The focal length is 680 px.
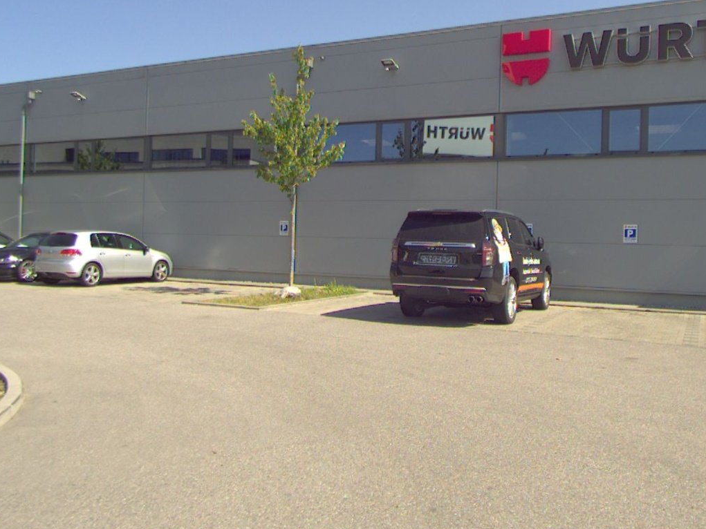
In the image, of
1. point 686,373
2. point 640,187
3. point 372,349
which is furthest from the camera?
point 640,187

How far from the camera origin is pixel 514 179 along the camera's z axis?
55.6ft

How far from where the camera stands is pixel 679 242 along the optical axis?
15.2 meters

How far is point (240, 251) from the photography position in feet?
68.1

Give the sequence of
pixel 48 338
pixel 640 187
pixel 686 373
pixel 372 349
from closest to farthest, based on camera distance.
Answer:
pixel 686 373
pixel 372 349
pixel 48 338
pixel 640 187

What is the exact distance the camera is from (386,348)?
29.0ft

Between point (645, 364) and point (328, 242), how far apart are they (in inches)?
481

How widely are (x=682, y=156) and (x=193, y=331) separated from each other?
37.8ft

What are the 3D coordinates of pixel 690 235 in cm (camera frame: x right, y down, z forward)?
(756, -62, 1516)

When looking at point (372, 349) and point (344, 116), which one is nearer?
point (372, 349)

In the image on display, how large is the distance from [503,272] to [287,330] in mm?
4020

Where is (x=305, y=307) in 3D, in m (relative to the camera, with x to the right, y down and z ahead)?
(-0.91, 0.79, 12.94)

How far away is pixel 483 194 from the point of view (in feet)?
56.7

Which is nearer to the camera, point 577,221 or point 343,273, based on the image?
point 577,221

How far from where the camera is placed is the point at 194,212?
851 inches

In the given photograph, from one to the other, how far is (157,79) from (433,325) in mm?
15328

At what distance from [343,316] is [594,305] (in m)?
6.00

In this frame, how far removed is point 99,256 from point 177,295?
17.5 feet

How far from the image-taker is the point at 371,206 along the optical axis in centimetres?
1875

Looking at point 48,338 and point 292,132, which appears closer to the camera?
point 48,338

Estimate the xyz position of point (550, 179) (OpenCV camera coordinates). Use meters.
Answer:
(4.82, -1.99, 16.52)

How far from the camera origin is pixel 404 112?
18218 mm

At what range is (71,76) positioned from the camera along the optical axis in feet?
79.0
